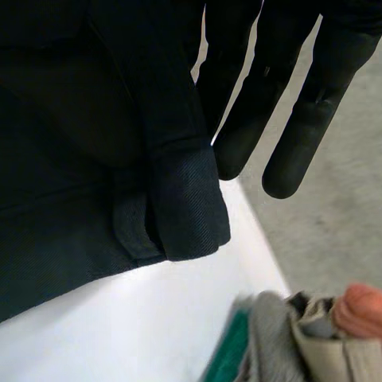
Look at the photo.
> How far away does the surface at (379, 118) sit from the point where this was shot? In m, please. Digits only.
0.512
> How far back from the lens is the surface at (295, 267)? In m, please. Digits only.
0.610
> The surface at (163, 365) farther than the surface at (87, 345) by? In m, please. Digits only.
0.048
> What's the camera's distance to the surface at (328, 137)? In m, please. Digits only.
0.547
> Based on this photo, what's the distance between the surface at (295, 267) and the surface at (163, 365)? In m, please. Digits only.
0.427
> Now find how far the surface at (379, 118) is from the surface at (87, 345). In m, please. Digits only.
0.534
